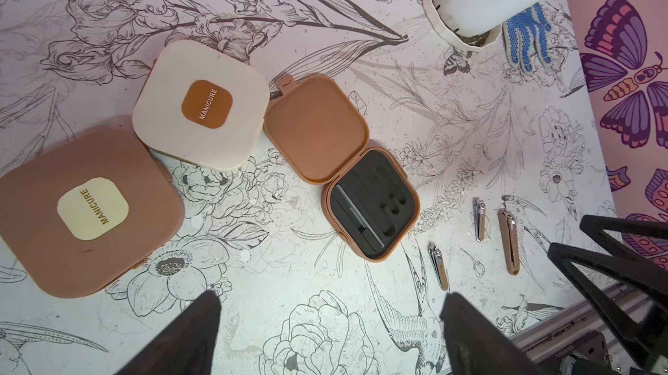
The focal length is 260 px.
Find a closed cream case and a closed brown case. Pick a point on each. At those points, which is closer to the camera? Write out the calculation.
Closed cream case: pixel (201, 106), depth ~ 25.8 cm
Closed brown case: pixel (84, 211), depth ~ 21.1 cm
Comparison: 21.1 < 25.8
Closer to the camera: closed brown case
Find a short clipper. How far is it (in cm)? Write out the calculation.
Pixel: (478, 221)
Edges: (478, 199), (478, 241)
Apparent size = 241 - 199 = 42 px
Physical size ~ 5.8 cm
Distance from the camera = focal length * physical size / apparent size = 260 * 5.8 / 42 = 35.9 cm
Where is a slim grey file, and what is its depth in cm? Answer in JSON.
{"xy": [364, 220], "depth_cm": 31.1}
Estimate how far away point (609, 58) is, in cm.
54.8
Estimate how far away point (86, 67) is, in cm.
24.8
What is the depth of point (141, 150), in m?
0.232
